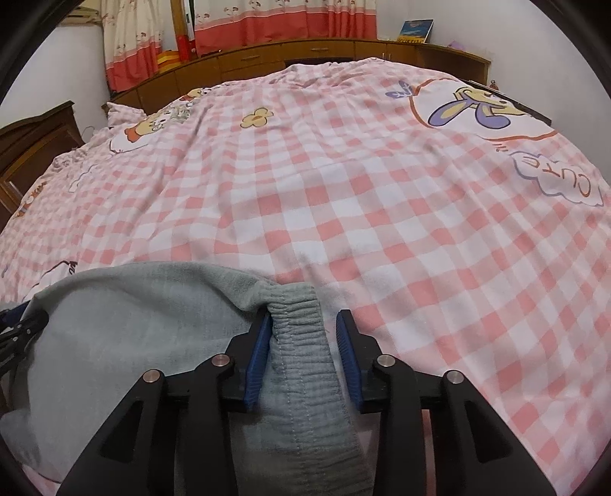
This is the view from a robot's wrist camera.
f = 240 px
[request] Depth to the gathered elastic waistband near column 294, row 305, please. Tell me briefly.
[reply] Approximately 10.4cm.
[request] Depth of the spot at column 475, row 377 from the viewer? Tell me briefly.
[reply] Depth: 8.3cm.
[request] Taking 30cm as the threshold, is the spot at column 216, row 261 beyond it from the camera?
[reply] no
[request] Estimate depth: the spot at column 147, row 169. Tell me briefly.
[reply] Around 25.2cm.
